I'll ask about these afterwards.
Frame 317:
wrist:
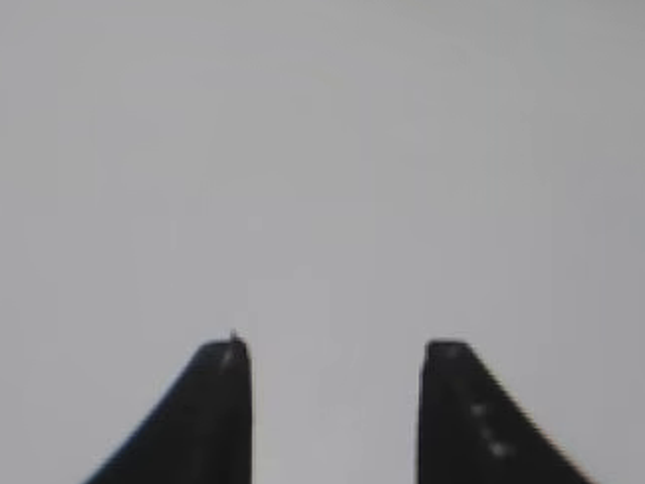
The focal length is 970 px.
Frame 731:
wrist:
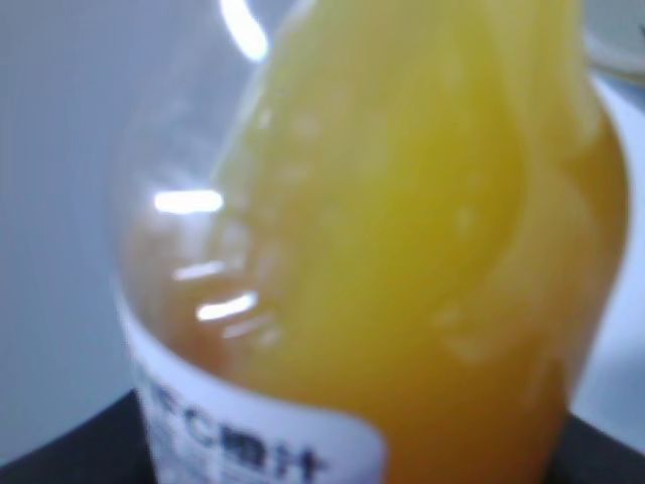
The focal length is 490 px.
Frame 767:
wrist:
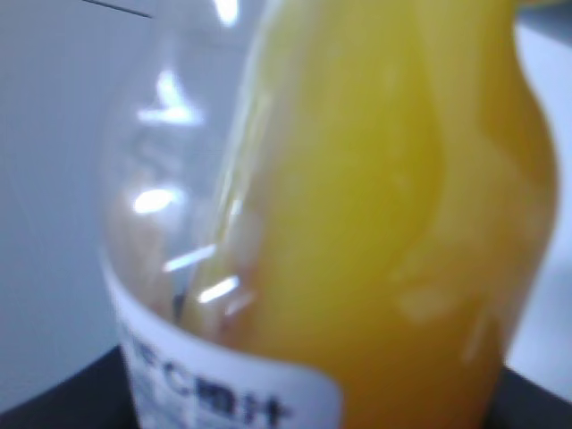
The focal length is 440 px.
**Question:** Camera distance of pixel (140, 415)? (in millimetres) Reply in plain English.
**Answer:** The distance between the camera and pixel (140, 415) comes out to 70 millimetres.

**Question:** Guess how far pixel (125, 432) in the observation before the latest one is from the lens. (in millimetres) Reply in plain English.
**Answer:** The distance between the lens and pixel (125, 432) in the observation before the latest one is 73 millimetres.

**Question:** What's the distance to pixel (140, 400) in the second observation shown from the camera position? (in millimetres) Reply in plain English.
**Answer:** In camera coordinates, pixel (140, 400) in the second observation shown has a depth of 83 millimetres.

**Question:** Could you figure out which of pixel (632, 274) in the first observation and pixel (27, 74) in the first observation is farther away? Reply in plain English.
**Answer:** Between pixel (27, 74) in the first observation and pixel (632, 274) in the first observation, the one that lies farther from the camera is pixel (27, 74) in the first observation.

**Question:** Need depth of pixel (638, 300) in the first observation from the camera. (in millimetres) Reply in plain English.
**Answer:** The distance between the lens and pixel (638, 300) in the first observation is 409 millimetres.

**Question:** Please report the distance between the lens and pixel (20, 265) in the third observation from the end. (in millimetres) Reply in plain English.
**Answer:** The range from the camera to pixel (20, 265) in the third observation from the end is 434 millimetres.

